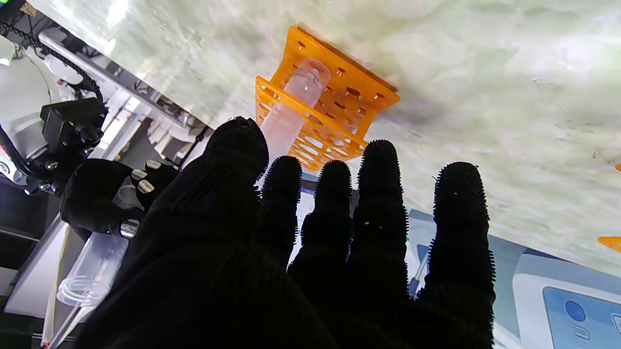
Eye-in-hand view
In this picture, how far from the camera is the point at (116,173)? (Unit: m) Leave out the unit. 0.262
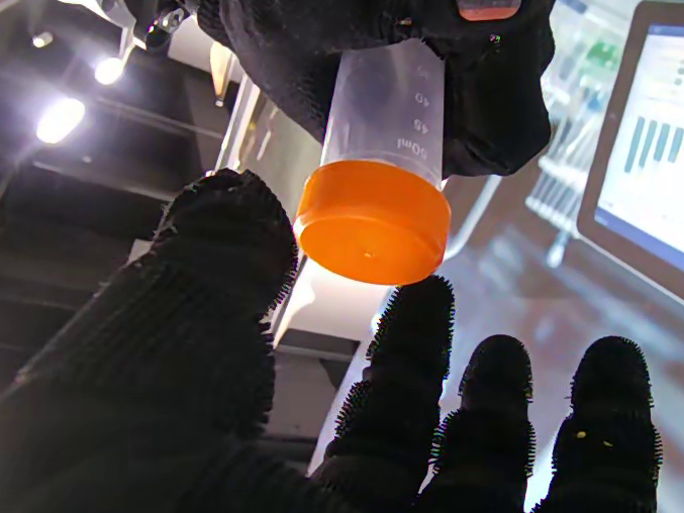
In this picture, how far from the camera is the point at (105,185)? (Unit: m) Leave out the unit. 4.219
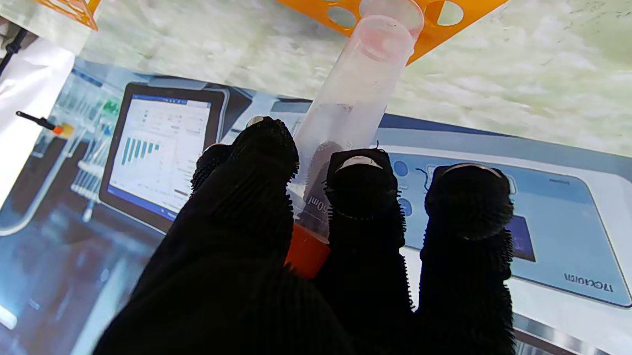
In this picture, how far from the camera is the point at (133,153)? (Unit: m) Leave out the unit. 0.814
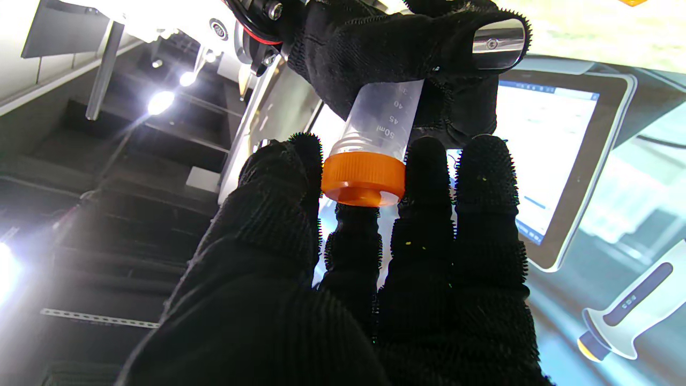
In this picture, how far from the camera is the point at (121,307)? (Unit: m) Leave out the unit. 2.032
